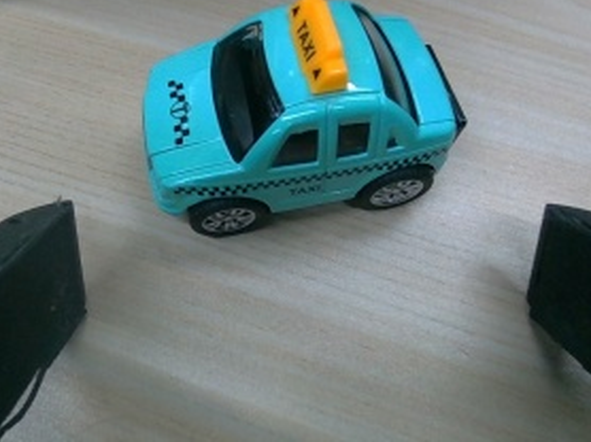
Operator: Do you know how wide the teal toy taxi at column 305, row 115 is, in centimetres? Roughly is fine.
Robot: 4 cm
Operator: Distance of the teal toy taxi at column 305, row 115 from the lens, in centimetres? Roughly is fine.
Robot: 8 cm
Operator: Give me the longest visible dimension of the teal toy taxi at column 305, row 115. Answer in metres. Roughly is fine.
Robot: 0.06 m
